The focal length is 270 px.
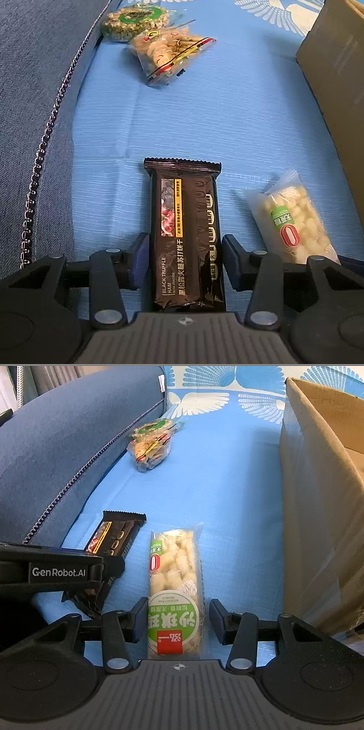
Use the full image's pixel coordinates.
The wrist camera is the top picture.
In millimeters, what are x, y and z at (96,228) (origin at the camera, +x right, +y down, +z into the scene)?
(-57, 31, 168)

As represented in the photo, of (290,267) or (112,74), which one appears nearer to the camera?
(290,267)

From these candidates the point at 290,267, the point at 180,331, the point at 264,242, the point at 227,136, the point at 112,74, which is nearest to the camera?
the point at 180,331

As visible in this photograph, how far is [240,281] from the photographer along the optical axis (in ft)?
0.33

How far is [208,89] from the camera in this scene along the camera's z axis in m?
0.26

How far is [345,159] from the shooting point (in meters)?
0.24

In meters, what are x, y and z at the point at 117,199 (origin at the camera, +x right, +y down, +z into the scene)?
(-0.045, 0.012, 0.181)

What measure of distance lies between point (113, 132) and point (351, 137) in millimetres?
233

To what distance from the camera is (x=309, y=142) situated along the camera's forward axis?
25.0 cm

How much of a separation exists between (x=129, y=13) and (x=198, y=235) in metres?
0.29

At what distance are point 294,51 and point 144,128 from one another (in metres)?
0.29

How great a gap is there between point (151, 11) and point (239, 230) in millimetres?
285

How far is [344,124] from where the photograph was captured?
9.50 inches

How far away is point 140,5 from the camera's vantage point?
303 mm

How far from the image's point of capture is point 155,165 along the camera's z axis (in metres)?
0.17

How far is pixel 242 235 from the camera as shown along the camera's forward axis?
0.605ft

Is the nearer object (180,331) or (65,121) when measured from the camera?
(180,331)

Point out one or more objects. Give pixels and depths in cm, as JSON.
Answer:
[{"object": "black truffle cracker pack", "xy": [186, 234], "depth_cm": 14.9}, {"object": "blue bedsheet", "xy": [230, 124], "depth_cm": 24.1}]
